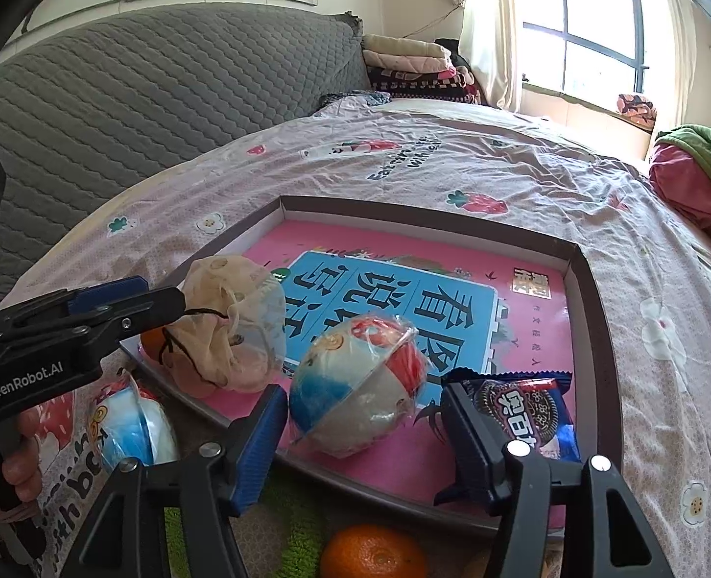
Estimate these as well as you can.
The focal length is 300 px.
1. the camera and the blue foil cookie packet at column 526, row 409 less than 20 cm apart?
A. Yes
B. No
A.
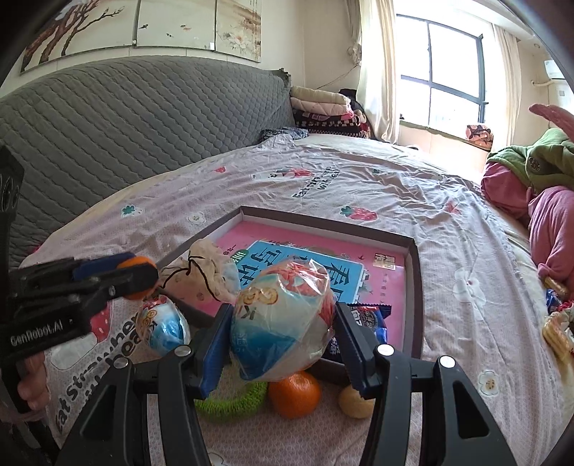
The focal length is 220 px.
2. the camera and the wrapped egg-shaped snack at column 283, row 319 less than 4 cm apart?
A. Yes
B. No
B.
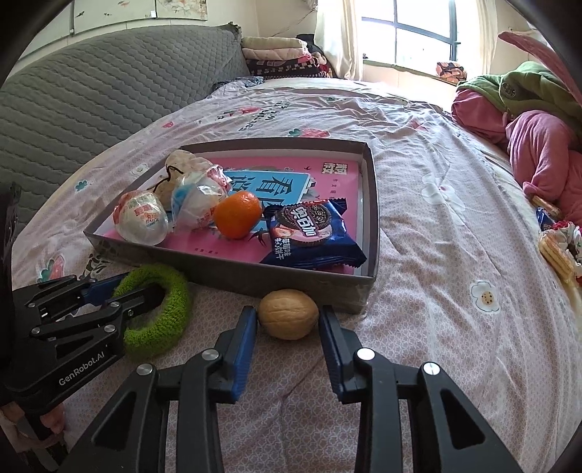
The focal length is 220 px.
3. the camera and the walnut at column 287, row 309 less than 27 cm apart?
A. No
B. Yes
B.
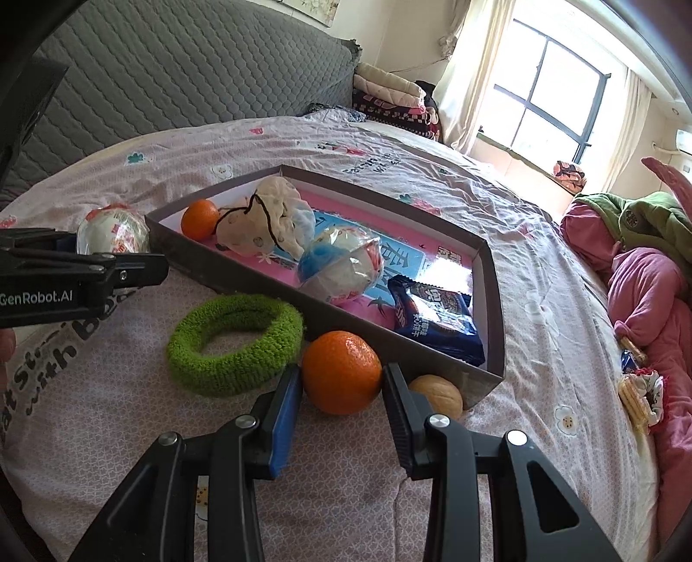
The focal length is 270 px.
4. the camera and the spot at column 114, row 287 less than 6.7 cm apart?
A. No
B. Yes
A.
